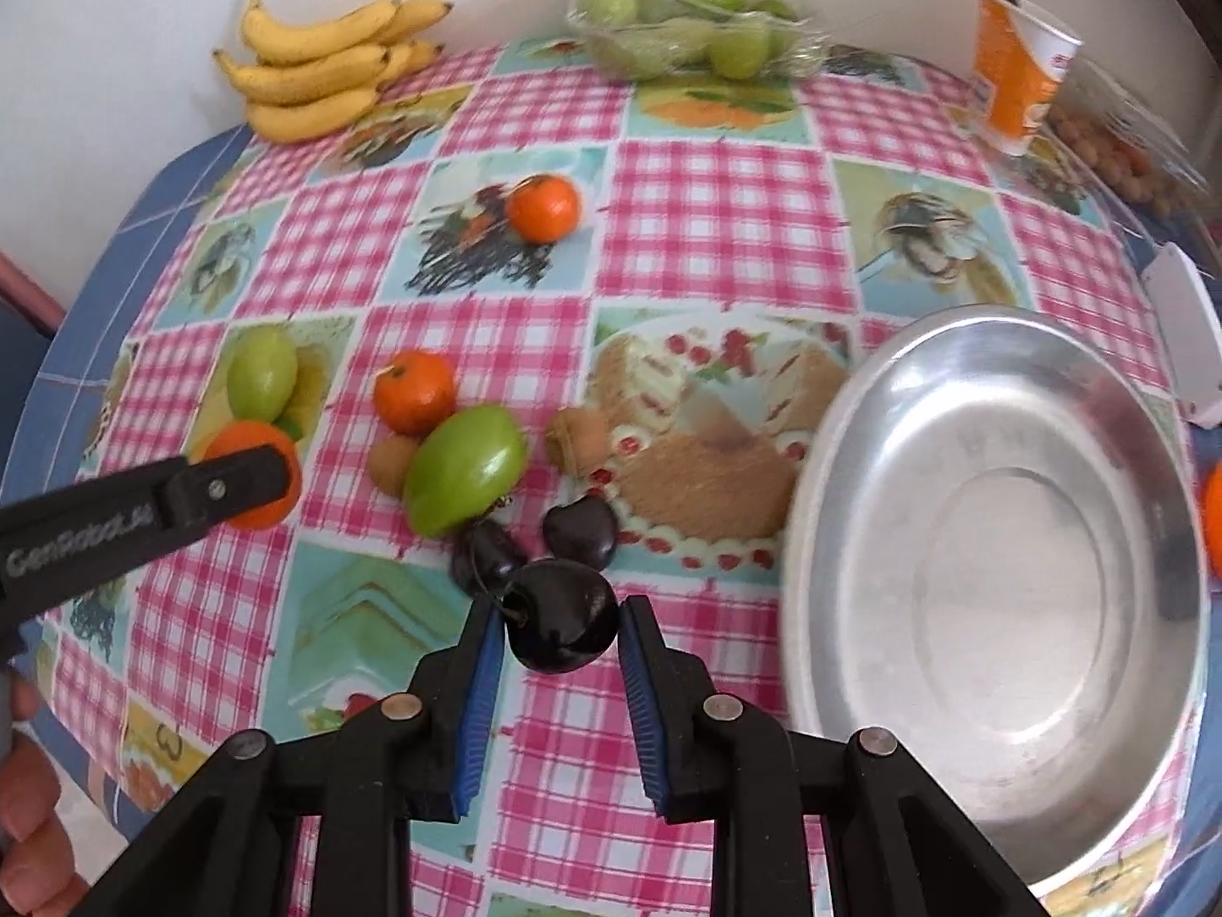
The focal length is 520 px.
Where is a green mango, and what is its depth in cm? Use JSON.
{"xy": [465, 472], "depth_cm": 17.8}
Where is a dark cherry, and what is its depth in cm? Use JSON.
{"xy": [563, 615], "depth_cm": 11.1}
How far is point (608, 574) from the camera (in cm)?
18.4
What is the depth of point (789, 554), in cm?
14.1
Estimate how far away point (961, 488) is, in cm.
16.1
